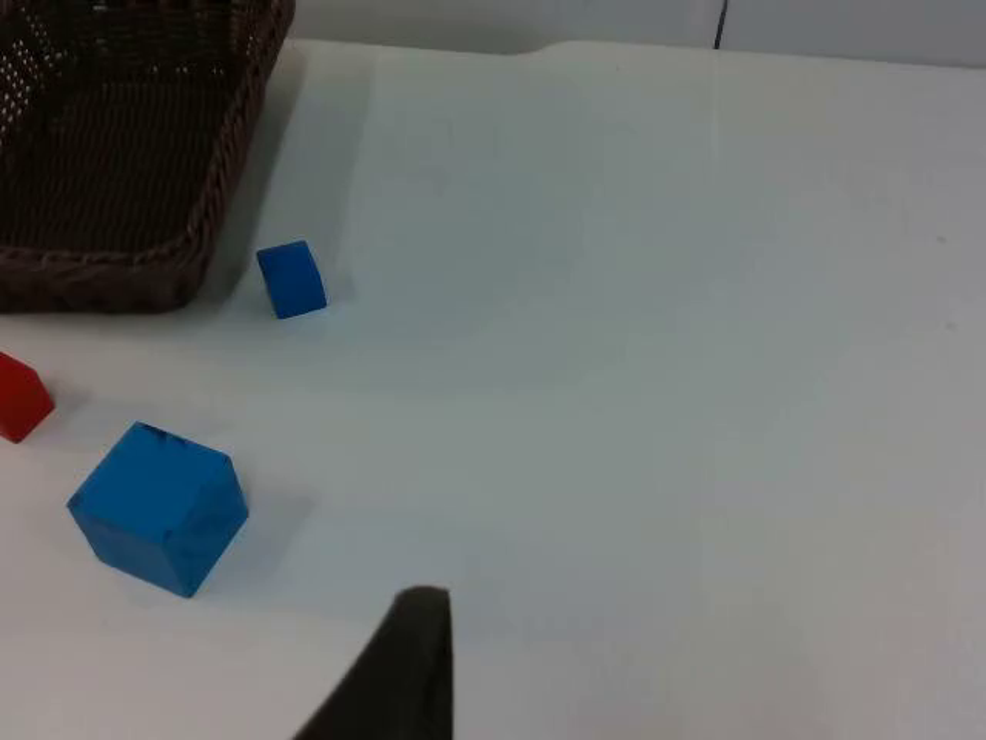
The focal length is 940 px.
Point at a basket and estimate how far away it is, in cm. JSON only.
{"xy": [131, 100], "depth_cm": 65.9}
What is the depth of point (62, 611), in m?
0.416
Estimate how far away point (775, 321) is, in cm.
53.5
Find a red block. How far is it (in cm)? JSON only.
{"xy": [25, 401], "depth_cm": 46.9}
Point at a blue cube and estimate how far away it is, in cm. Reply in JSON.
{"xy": [159, 509], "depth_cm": 39.3}
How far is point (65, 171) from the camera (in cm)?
60.7
